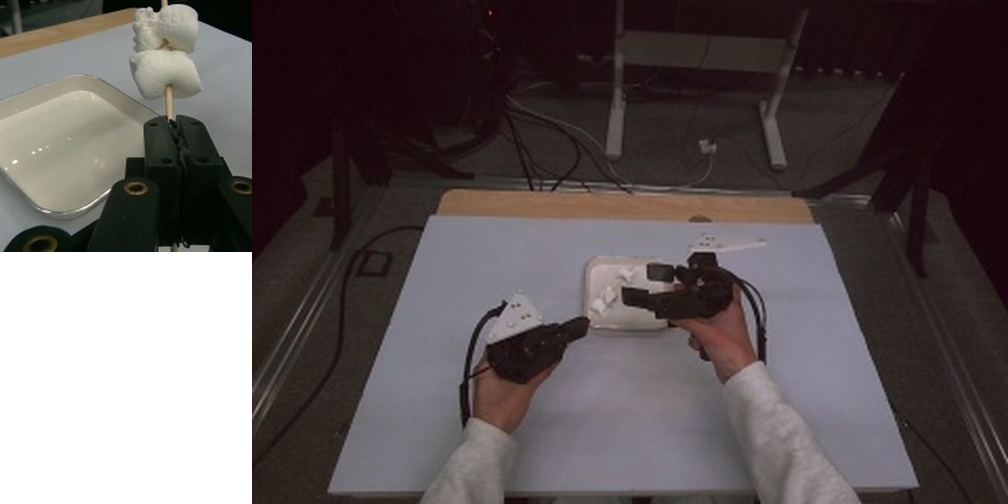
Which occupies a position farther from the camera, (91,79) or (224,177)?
(91,79)

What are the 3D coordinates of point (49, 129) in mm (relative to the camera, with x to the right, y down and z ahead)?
(-74, 3, 293)

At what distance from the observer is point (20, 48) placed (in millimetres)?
465

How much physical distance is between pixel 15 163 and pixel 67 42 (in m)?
0.248

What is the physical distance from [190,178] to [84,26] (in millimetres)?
520

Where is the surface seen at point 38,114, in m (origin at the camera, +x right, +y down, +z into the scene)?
(-0.089, -0.012, 0.309)

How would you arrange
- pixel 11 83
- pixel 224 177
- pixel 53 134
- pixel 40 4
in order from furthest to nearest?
pixel 40 4 > pixel 11 83 > pixel 53 134 > pixel 224 177

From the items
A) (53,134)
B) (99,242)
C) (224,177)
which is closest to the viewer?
(99,242)

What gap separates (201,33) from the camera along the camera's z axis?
0.531 m

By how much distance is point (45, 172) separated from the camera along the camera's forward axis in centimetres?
25.1

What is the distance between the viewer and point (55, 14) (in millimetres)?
2147

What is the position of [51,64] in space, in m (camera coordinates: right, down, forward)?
(-0.098, -0.081, 0.394)

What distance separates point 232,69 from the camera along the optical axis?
1.423 ft

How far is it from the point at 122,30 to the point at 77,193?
347 millimetres

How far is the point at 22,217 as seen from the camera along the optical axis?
0.218m

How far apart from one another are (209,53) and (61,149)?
1.015 feet

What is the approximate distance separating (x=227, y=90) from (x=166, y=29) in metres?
0.310

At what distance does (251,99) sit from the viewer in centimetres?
37.4

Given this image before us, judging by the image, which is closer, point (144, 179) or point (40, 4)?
point (144, 179)

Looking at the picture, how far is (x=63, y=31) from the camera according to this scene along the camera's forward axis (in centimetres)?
52.4

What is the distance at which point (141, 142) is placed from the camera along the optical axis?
0.289 metres

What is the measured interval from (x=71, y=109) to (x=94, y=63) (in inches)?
4.35

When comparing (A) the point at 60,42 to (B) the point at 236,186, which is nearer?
(B) the point at 236,186
